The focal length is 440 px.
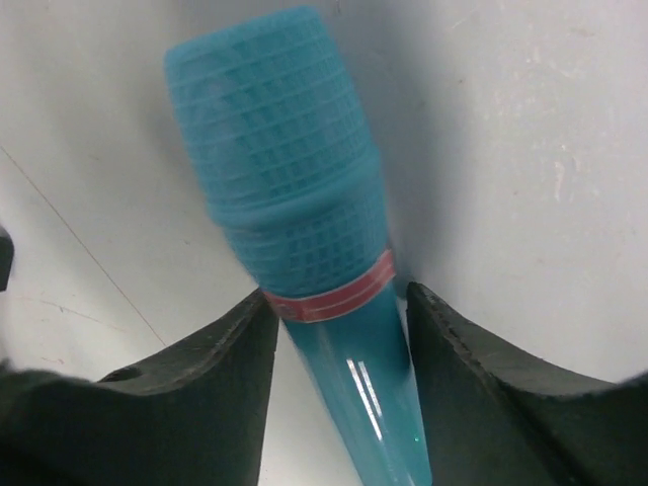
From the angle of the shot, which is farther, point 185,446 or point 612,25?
point 612,25

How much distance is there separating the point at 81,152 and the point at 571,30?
0.150m

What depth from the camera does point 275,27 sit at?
8.5 centimetres

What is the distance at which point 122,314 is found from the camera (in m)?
0.177

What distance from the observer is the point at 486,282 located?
143 mm

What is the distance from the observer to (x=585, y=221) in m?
0.127

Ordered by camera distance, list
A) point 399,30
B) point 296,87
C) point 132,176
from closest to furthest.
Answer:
point 296,87 → point 399,30 → point 132,176

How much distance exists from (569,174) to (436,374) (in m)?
0.071

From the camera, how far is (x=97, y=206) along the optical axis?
0.509 feet

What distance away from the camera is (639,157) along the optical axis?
117mm

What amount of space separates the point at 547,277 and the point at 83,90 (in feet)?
0.518

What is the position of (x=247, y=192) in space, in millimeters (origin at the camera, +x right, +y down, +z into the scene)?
(-16, -11, 92)

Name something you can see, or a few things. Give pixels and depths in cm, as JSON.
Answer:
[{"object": "slim teal-blue plastic microphone", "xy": [306, 233], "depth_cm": 9.8}]

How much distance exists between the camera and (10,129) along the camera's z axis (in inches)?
5.79

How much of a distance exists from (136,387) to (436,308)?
0.252ft

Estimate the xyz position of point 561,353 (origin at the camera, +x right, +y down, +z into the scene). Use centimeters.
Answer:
(8.5, 4.0, 15.1)

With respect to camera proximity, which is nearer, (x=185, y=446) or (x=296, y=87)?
(x=185, y=446)

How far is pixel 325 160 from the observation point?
0.093m
